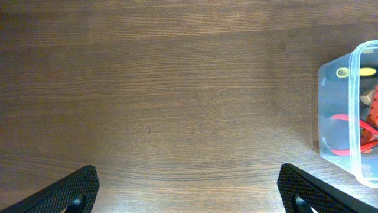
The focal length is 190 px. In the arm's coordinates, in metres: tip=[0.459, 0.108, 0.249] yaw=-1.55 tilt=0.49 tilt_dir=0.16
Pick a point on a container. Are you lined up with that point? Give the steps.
Container: pixel (337, 112)
Going straight down, the gripper lands at: (199, 129)
Error right in the image ≈ 0.211 m
Error up in the image ≈ 0.032 m
Image right, in the arm's axes = (cos(yaw), sin(yaw)) = (cos(-1.55), sin(-1.55)) = (0.021, -1.000)
Image up, in the arm's axes = (-sin(yaw), cos(yaw)) = (1.000, 0.021)
Move = error right * image right + error up * image up = 0.211 * (0.021, -1.000) + 0.032 * (1.000, 0.021) = (0.036, -0.210) m
New position = tip + move = (0.459, 0.108) + (0.036, -0.210) = (0.495, -0.102) m
Length of the move = sqrt(0.036^2 + (-0.210)^2) = 0.213 m
Lined up (within 0.02 m)? 0.213 >= 0.02, so no
